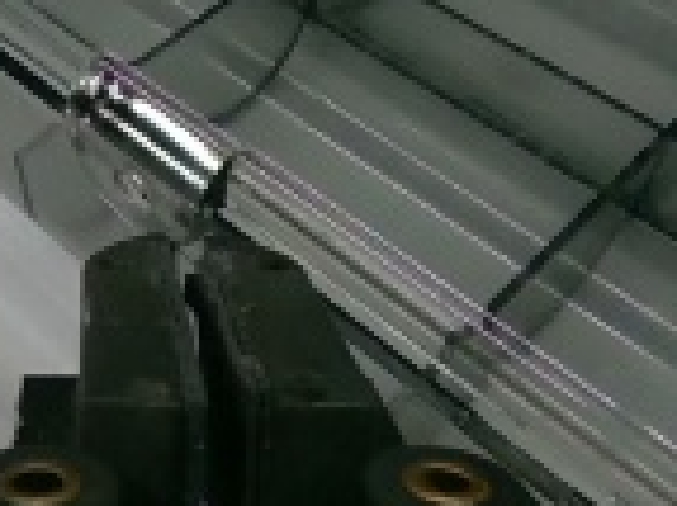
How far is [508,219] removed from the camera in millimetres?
167

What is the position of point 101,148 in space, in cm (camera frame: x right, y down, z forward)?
(-2.3, -1.0, 9.9)

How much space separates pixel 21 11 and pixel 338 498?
0.08 m

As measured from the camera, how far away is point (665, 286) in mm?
163

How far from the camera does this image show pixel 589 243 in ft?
0.50

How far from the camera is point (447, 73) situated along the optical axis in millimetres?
176

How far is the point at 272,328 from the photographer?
0.08m

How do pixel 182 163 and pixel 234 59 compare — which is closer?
pixel 182 163

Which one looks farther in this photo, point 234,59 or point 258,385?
point 234,59

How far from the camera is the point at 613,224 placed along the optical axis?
15.5cm

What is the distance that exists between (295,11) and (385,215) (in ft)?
0.12

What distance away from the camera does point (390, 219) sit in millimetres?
165

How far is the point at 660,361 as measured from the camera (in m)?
0.15

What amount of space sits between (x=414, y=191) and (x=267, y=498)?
0.331ft

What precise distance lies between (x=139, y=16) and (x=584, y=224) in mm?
89

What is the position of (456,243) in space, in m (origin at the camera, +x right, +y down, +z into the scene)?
(0.017, -0.001, 0.164)

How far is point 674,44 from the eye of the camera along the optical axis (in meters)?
0.19

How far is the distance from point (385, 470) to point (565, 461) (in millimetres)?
18

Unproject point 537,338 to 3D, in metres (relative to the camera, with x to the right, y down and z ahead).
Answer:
(0.027, 0.012, 0.156)
